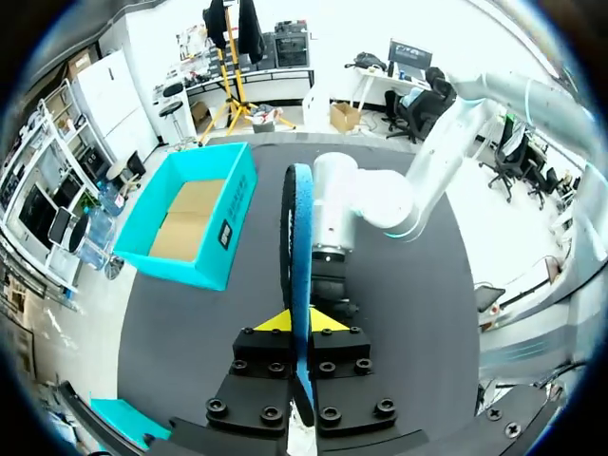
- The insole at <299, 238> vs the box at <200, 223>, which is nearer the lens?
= insole
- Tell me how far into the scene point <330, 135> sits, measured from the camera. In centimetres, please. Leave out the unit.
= 75.3
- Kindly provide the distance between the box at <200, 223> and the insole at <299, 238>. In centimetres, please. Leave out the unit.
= 53.7
